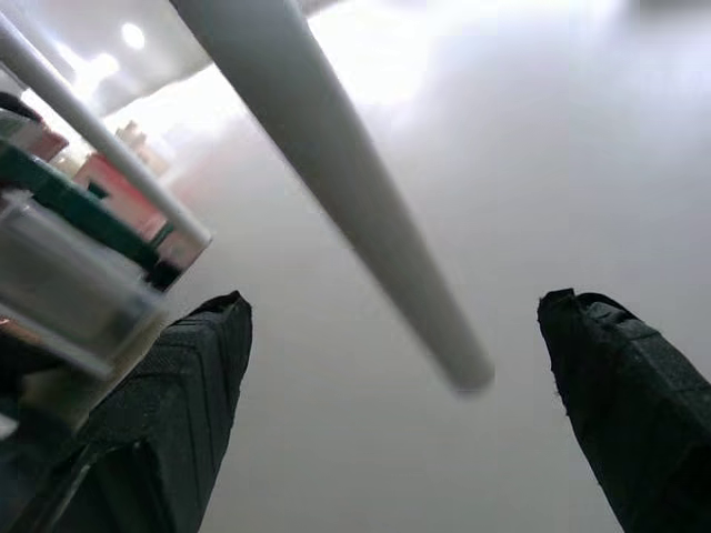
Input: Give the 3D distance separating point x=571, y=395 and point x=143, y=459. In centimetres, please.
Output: 7.9 centimetres
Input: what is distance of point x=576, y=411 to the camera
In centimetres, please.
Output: 9.1 centimetres
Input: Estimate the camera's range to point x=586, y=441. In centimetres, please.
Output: 8.8 centimetres
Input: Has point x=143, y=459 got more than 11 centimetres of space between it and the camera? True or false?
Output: false
